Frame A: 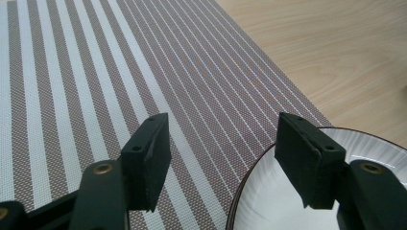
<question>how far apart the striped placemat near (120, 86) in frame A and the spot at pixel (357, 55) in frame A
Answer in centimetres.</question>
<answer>33.4</answer>
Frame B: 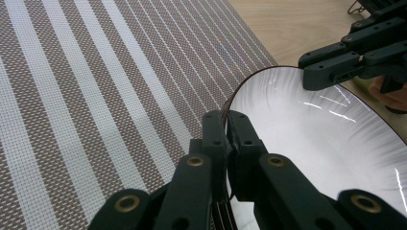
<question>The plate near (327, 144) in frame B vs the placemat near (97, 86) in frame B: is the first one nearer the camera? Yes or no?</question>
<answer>No.</answer>
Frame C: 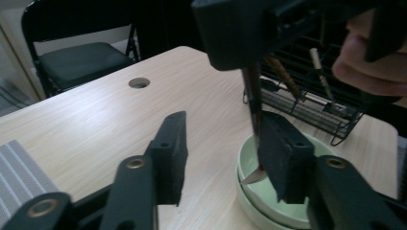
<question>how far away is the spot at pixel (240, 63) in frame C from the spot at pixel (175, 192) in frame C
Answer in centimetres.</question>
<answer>5.9</answer>
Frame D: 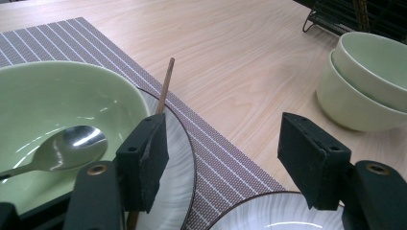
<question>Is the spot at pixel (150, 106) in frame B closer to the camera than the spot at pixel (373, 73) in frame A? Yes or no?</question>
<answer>Yes.</answer>
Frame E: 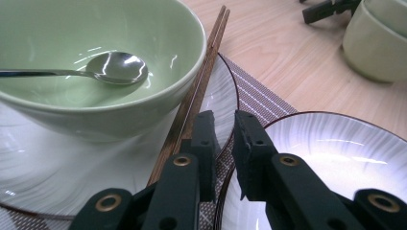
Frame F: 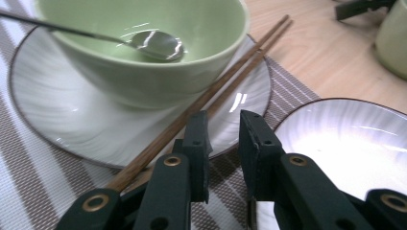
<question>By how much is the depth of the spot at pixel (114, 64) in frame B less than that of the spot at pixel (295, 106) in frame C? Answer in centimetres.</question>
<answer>25.9</answer>
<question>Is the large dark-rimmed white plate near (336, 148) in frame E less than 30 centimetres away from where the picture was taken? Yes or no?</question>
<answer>Yes.</answer>
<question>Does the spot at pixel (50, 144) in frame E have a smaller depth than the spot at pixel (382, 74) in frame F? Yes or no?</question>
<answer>Yes.</answer>
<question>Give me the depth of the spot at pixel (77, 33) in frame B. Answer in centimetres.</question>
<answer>16.3</answer>
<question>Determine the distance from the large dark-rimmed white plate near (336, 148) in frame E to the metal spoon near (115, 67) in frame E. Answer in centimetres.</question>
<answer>18.4</answer>
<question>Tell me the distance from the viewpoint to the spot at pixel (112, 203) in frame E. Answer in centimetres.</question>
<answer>5.6</answer>
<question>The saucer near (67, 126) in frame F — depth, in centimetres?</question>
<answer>13.4</answer>
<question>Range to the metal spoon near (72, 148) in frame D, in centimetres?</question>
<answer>15.4</answer>
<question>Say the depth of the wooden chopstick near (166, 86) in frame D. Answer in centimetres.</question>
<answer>20.1</answer>
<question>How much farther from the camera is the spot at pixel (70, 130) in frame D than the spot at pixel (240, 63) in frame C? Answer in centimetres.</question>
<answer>7.3</answer>
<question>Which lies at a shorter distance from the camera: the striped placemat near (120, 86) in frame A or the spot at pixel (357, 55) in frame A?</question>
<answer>striped placemat near (120, 86) in frame A</answer>
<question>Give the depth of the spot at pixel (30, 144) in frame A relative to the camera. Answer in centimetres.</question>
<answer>17.7</answer>
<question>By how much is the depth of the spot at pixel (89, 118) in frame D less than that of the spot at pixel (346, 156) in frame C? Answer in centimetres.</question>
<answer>18.3</answer>
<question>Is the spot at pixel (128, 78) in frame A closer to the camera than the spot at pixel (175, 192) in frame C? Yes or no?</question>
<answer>No.</answer>
